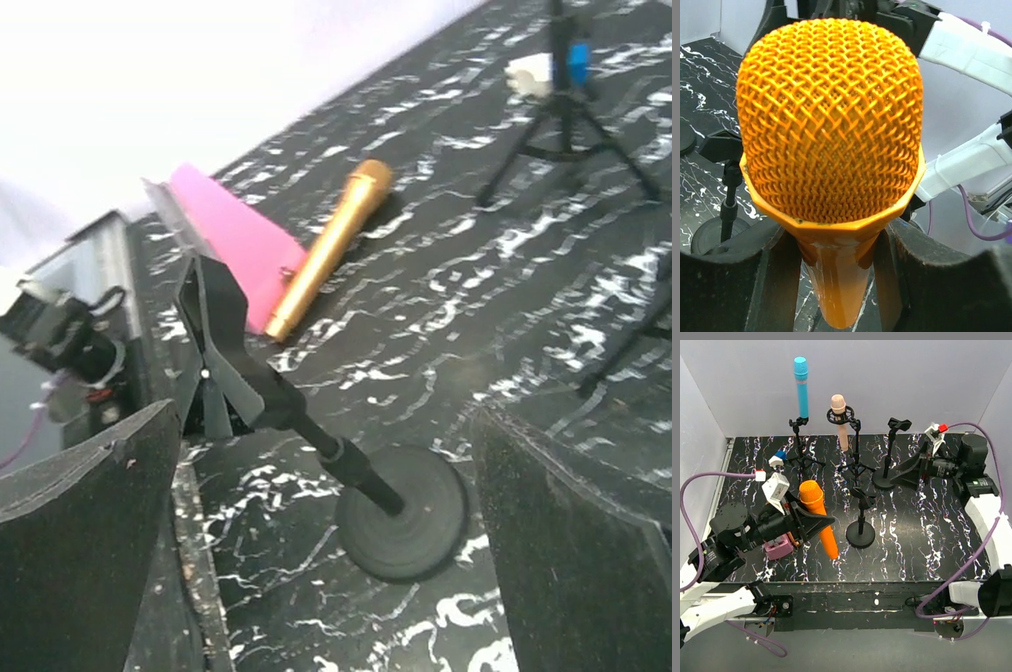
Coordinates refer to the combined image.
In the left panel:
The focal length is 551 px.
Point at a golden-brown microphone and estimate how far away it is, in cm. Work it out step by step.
Position in the image: (328, 252)
Edge pixels: (268, 335), (383, 163)
Span in pixels = sqrt((383 - 268)^2 + (335 - 163)^2) = 207 px
Physical span ≈ 23.2 cm
Depth = focal length * physical span / span in pixels = 551 * 23.2 / 207 = 61.8 cm
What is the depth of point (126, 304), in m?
0.740
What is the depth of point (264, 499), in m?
0.503
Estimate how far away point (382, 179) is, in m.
0.607
